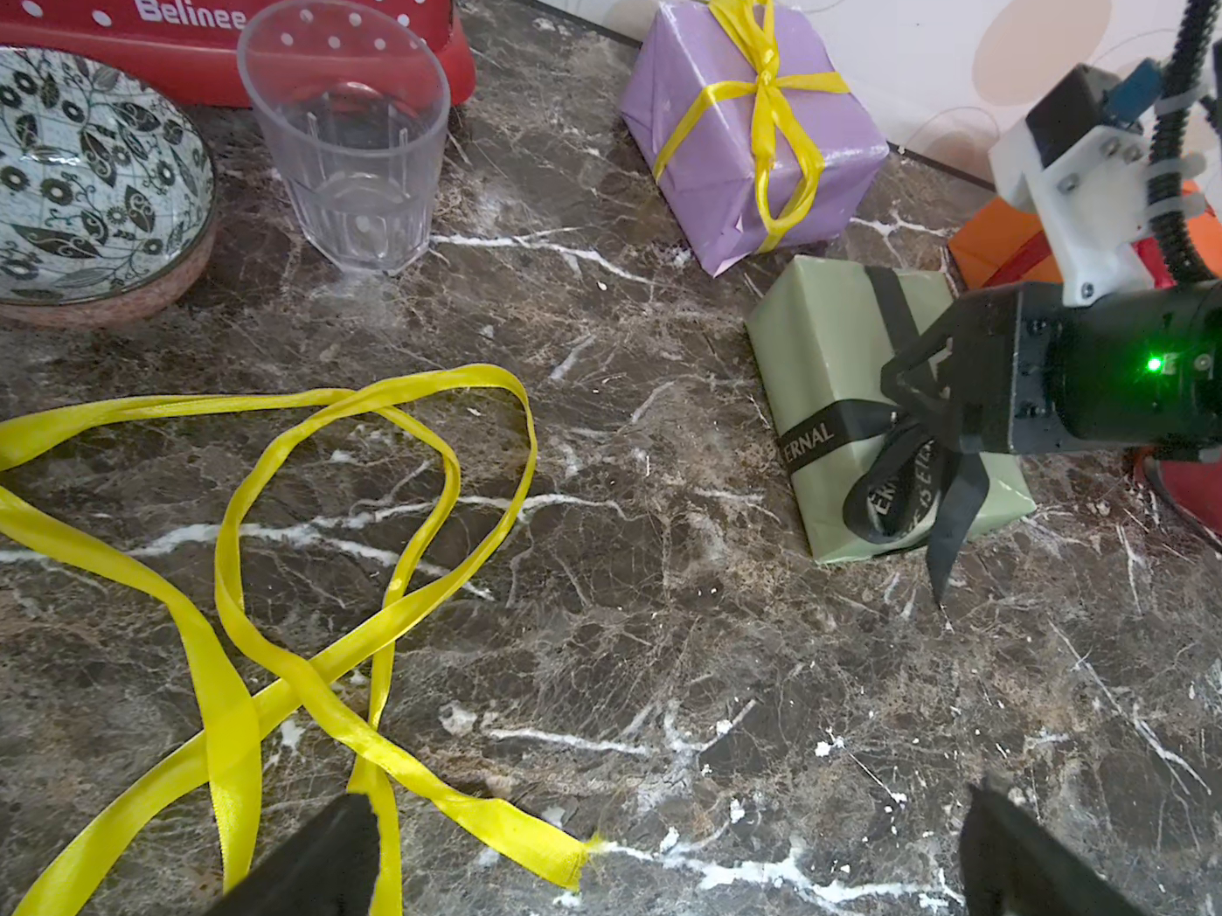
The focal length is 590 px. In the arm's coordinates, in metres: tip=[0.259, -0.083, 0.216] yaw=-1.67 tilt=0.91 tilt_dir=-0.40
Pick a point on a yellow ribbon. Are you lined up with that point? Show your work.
Yellow ribbon: at (215, 759)
Where the gripper would land if lowered vertically: (507, 777)
Error right in the image ≈ -0.116 m
Error up in the image ≈ 0.009 m
Image right, in the arm's axes = (cos(yaw), sin(yaw)) = (cos(-1.67), sin(-1.67)) = (-0.099, -0.995)
Image up, in the arm's axes = (-sin(yaw), cos(yaw)) = (0.995, -0.099)
Move = error right × image right + error up × image up = -0.116 × (-0.099, -0.995) + 0.009 × (0.995, -0.099) = (0.020, 0.115) m
Target = tip + move = (0.259, -0.083) + (0.020, 0.115) = (0.279, 0.032) m
Length of the move = √(0.020² + 0.115²) = 0.117 m
Lined up (within 0.02 m)? 0.117 ≥ 0.02, so no
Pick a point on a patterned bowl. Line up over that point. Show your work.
Patterned bowl: at (23, 173)
Where the gripper would land if lowered vertically: (507, 777)
Error right in the image ≈ -0.239 m
Error up in the image ≈ 0.239 m
Image right, in the arm's axes = (cos(yaw), sin(yaw)) = (cos(-1.67), sin(-1.67)) = (-0.099, -0.995)
Image up, in the arm's axes = (-sin(yaw), cos(yaw)) = (0.995, -0.099)
Move = error right × image right + error up × image up = -0.239 × (-0.099, -0.995) + 0.239 × (0.995, -0.099) = (0.261, 0.214) m
Target = tip + move = (0.259, -0.083) + (0.261, 0.214) = (0.520, 0.131) m
Length of the move = √(0.261² + 0.214²) = 0.338 m
Lined up before moving (within 0.02 m)? 0.338 ≥ 0.02, so no
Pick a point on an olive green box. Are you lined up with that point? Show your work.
Olive green box: at (815, 326)
Where the gripper would land if lowered vertically: (507, 777)
Error right in the image ≈ 0.151 m
Error up in the image ≈ 0.231 m
Image right, in the arm's axes = (cos(yaw), sin(yaw)) = (cos(-1.67), sin(-1.67)) = (-0.099, -0.995)
Image up, in the arm's axes = (-sin(yaw), cos(yaw)) = (0.995, -0.099)
Move = error right × image right + error up × image up = 0.151 × (-0.099, -0.995) + 0.231 × (0.995, -0.099) = (0.215, -0.173) m
Target = tip + move = (0.259, -0.083) + (0.215, -0.173) = (0.474, -0.256) m
Length of the move = √(0.215² + (-0.173)²) = 0.276 m
Lined up (within 0.02 m)? 0.276 ≥ 0.02, so no
